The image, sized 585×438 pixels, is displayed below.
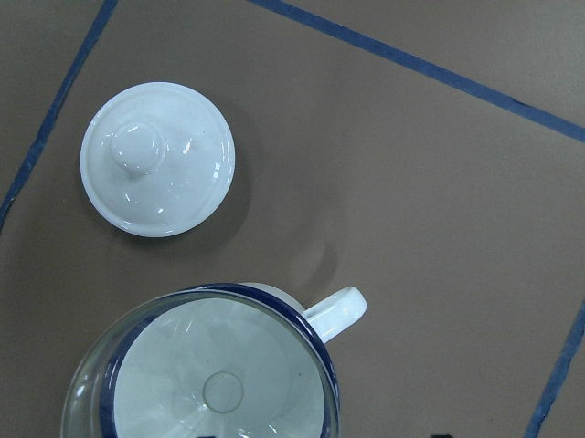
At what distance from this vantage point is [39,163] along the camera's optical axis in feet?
1.009

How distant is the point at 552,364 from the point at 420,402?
90 mm

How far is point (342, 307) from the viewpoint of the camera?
0.735ft

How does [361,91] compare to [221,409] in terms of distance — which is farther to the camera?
[361,91]

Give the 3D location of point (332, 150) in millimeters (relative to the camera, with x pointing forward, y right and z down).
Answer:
(297, 27, -50)

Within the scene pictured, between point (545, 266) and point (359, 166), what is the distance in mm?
140

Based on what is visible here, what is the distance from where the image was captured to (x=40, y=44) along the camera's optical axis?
0.314 metres

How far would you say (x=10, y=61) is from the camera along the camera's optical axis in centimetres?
31.4

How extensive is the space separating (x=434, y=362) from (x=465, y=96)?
0.600 ft

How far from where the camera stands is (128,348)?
20.6 cm

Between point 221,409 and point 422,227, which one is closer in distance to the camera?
point 221,409

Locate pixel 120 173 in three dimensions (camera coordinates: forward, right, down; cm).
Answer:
(27.5, -11.2, -3.1)

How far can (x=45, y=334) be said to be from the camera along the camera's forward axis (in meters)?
0.298

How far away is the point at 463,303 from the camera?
0.932 ft

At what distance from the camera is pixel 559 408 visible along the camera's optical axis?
0.903ft

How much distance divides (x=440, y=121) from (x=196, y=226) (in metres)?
0.184

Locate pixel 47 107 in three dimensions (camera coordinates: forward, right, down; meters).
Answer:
(0.310, -0.179, -0.084)

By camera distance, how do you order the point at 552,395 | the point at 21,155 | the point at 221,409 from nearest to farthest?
the point at 221,409, the point at 552,395, the point at 21,155

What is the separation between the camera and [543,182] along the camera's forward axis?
0.287m

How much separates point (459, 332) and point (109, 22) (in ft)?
1.090

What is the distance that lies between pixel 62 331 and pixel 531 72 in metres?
0.372

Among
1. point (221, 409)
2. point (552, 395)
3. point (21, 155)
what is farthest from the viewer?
point (21, 155)

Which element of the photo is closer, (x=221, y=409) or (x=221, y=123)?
(x=221, y=409)
